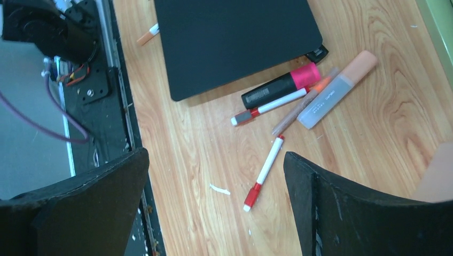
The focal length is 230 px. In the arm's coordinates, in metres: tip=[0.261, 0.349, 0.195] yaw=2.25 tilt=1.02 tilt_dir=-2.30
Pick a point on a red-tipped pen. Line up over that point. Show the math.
Red-tipped pen: at (263, 173)
Spot straight below the gripper: (254, 154)
Error right in the picture ~ 0.012 m
Error up in the picture ~ -0.026 m
Picture right, in the arm's axes = (cos(yaw), sin(yaw)) = (cos(2.25), sin(2.25)) = (-0.628, 0.778)
Picture up, in the arm's axes = (-sin(yaw), cos(yaw)) = (-0.778, -0.628)
Move = error right * picture right + error up * picture up = 0.012 * (-0.628, 0.778) + (-0.026) * (-0.778, -0.628) = (0.013, 0.026) m
New position = tip + move = (0.261, 0.349) + (0.013, 0.026) = (0.274, 0.375) m
Distance to move = sqrt(0.013**2 + 0.026**2) = 0.029 m
Already lined up (within 0.02 m)? 0.029 >= 0.02, so no
